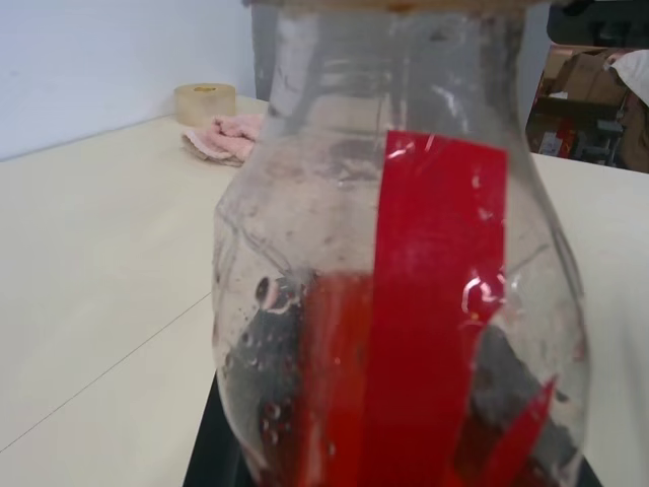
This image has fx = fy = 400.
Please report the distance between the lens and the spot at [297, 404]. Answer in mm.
79 mm.
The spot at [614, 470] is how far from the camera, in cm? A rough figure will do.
21 cm.
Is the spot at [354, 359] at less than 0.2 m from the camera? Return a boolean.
True
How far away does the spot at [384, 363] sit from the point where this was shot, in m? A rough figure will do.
0.08 m.
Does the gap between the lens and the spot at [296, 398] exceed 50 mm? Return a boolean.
True
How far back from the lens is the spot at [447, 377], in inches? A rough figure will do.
3 in.
